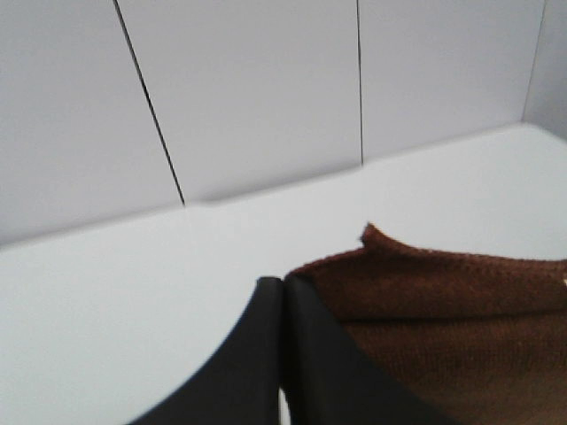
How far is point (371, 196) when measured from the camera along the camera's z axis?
0.933 metres

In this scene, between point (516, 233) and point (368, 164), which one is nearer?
point (516, 233)

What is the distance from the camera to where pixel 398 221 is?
845mm

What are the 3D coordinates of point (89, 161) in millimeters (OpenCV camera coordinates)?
(-348, -57, 798)

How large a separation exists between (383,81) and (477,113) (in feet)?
0.839

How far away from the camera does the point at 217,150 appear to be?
852 millimetres

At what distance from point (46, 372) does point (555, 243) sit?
0.824m

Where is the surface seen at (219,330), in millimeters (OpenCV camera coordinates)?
(-95, 210, 670)

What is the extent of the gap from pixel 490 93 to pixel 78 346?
92.8cm

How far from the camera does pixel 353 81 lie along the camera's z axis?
851 mm

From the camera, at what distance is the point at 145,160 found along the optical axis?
825 millimetres

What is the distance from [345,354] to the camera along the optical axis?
7.9 centimetres

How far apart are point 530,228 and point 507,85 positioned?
13.74 inches

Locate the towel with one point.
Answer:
(443, 328)

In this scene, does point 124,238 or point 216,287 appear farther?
point 124,238

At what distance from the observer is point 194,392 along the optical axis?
0.220ft

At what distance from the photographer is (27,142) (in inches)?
29.52
